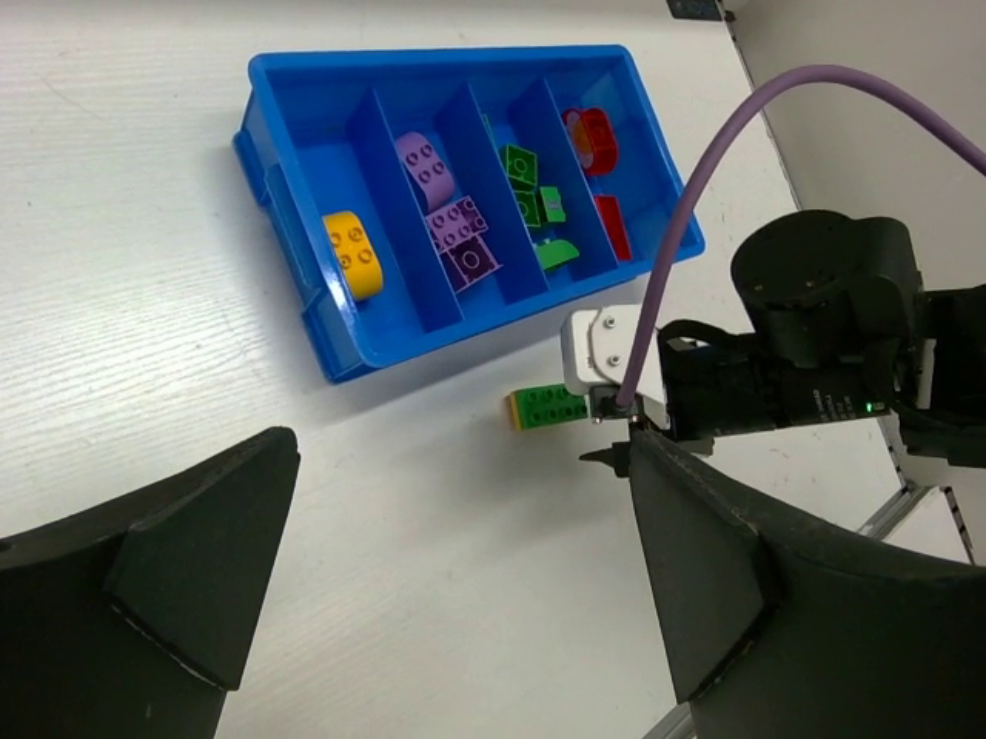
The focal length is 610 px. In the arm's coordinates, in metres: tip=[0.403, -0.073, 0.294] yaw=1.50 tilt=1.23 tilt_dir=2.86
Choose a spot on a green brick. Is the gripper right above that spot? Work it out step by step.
Green brick: at (549, 404)
Going straight down, the gripper lands at: (246, 506)
Error right in the image ~ 0.216 m
Error up in the image ~ 0.089 m
Image right, in the arm's axes = (cos(yaw), sin(yaw)) = (cos(1.50), sin(1.50)) = (0.071, 0.997)
Image up, in the arm's axes = (-sin(yaw), cos(yaw)) = (-0.997, 0.071)
Move = error right * image right + error up * image up = 0.216 * (0.071, 0.997) + 0.089 * (-0.997, 0.071) = (-0.073, 0.222) m
Target = tip + move = (0.403, -0.073) + (-0.073, 0.222) = (0.330, 0.149) m
Length of the move = sqrt((-0.073)**2 + 0.222**2) = 0.234 m
Lined up (within 0.02 m)? 0.234 >= 0.02, so no
